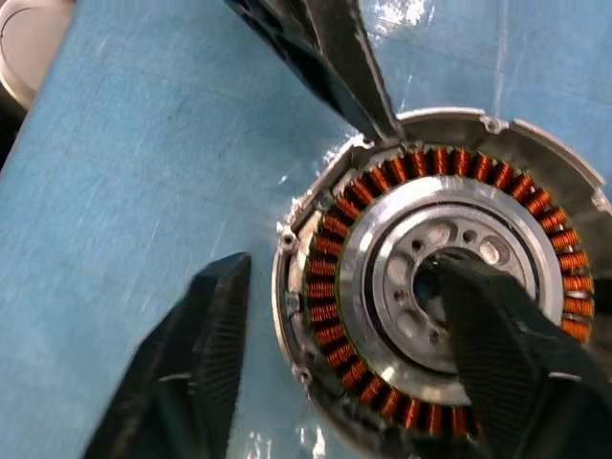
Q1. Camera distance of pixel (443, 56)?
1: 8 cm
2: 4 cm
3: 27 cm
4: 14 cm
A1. 4: 14 cm

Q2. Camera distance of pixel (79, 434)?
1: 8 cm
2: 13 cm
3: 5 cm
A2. 2: 13 cm

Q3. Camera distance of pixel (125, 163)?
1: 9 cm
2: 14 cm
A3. 2: 14 cm

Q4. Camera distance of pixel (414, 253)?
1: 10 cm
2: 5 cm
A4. 1: 10 cm

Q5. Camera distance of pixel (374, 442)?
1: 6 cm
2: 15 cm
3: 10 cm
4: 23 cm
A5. 3: 10 cm

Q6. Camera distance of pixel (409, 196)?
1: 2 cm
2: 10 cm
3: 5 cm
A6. 2: 10 cm

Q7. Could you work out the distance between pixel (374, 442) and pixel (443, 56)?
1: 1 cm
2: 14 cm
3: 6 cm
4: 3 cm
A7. 2: 14 cm

